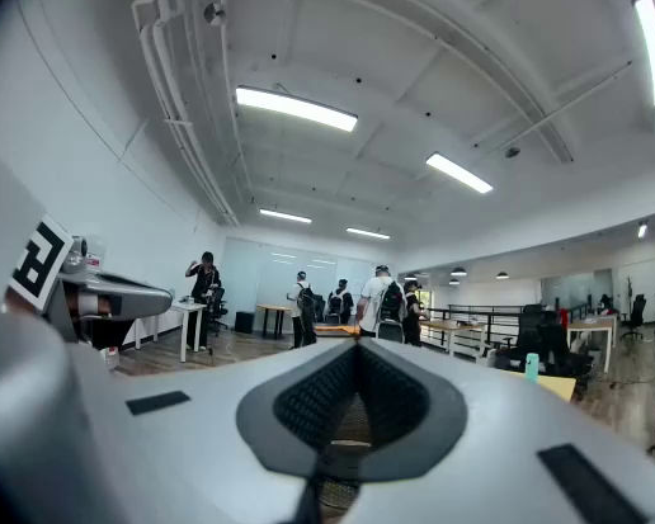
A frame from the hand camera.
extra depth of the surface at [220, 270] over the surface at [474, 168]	2.47 m
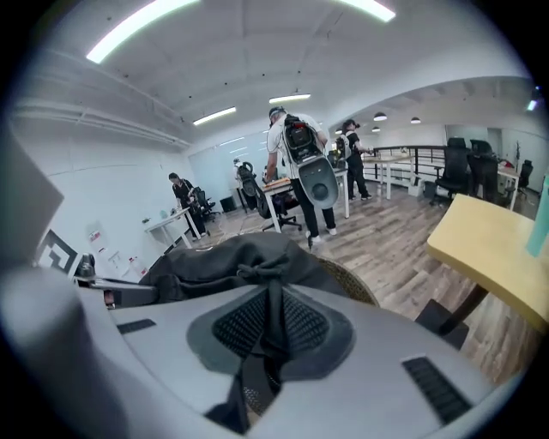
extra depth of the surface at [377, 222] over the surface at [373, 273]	0.64 m
